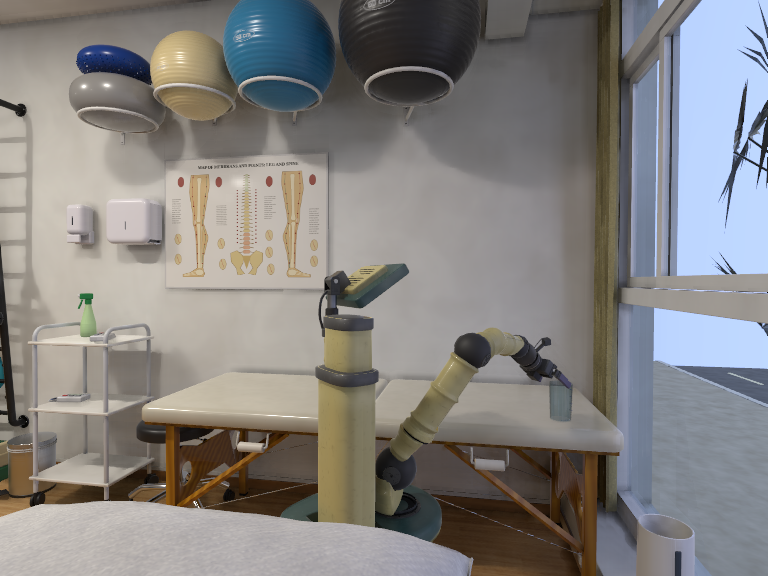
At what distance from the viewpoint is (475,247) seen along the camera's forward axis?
225.7cm

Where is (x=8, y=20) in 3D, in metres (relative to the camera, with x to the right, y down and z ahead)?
(-2.219, -1.581, 2.688)

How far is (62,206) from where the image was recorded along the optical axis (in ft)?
8.770

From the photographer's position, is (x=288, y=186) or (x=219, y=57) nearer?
(x=219, y=57)

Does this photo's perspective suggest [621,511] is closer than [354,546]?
No

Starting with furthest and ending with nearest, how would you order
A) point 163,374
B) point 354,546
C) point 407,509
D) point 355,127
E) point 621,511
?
1. point 163,374
2. point 355,127
3. point 621,511
4. point 407,509
5. point 354,546

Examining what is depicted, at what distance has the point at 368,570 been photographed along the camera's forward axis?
430 millimetres

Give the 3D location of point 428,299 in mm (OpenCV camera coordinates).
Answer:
(225, 58, 2302)

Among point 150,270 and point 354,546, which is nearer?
point 354,546

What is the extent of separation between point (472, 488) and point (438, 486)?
0.556ft

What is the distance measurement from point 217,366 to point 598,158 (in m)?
2.207

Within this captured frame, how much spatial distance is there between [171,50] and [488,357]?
1.921m

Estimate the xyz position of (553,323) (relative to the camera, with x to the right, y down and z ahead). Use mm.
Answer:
(819, 171, 2197)

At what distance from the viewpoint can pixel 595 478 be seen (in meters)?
1.525

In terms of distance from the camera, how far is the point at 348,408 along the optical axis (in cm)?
109.0

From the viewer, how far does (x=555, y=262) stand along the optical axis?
2.191m

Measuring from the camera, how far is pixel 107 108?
2.122 meters

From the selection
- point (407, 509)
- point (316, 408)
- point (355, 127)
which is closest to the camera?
point (407, 509)

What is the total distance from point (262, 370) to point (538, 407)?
1.437 metres

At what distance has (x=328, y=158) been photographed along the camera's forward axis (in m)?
2.379

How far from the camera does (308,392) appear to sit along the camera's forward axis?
201.2 centimetres

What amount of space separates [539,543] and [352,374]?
1.463 metres

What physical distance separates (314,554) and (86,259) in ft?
9.180
